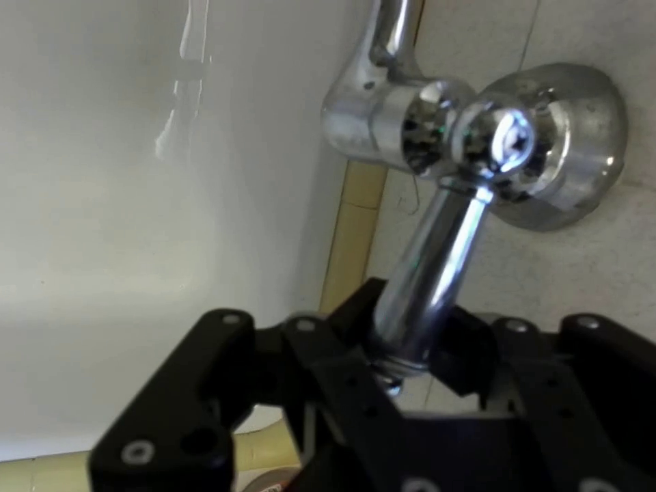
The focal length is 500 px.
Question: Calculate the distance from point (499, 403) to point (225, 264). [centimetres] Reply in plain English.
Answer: Best guess: 41.2 centimeters.

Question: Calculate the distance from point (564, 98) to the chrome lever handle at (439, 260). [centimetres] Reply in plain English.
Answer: Best guess: 11.5 centimeters.

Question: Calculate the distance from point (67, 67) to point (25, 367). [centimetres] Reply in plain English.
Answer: Best guess: 24.1 centimeters.

